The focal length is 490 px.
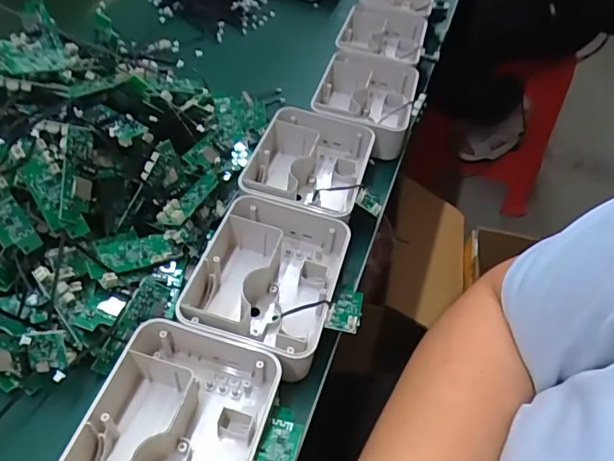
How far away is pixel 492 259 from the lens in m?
0.999

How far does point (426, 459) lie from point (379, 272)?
0.644m

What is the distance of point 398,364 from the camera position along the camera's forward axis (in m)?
0.812

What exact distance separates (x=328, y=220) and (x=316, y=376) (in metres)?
0.122

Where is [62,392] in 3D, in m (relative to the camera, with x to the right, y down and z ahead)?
(-0.165, 0.109, 0.332)

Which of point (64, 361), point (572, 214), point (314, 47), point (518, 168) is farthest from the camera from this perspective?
point (572, 214)

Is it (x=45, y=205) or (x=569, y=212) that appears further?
(x=569, y=212)

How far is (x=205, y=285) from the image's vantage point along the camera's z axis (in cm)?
37.4

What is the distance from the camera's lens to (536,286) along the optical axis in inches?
11.36

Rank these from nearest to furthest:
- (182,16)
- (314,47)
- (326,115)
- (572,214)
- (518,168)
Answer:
(326,115), (182,16), (314,47), (518,168), (572,214)

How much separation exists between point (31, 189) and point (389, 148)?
314mm

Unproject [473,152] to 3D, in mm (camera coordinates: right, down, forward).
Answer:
(444, -206, 1312)

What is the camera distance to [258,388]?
1.107 ft

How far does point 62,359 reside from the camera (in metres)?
0.310

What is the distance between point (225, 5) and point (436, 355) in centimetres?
56.5

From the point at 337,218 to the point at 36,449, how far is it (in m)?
0.259

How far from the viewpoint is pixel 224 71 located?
739 mm

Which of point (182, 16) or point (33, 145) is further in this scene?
point (182, 16)

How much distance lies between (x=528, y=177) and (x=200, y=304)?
1244 mm

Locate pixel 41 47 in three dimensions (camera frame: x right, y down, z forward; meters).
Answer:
(-0.223, -0.154, 0.415)

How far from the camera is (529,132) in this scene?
1262mm

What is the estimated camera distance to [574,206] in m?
1.594

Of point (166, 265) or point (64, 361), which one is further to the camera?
point (166, 265)
